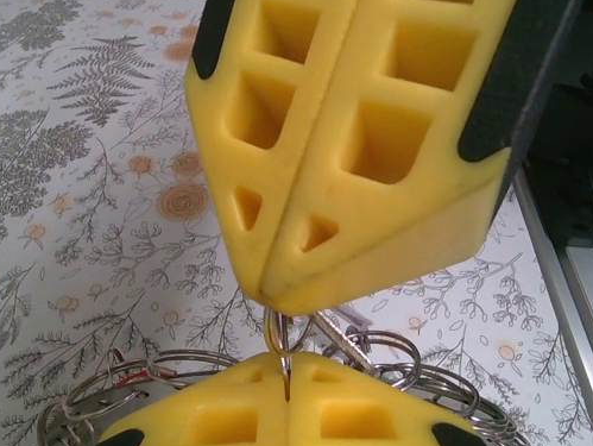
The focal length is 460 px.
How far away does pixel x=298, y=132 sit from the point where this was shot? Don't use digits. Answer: Seven centimetres
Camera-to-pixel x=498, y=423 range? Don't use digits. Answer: Twenty-five centimetres
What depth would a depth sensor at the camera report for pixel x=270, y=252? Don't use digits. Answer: Seven centimetres
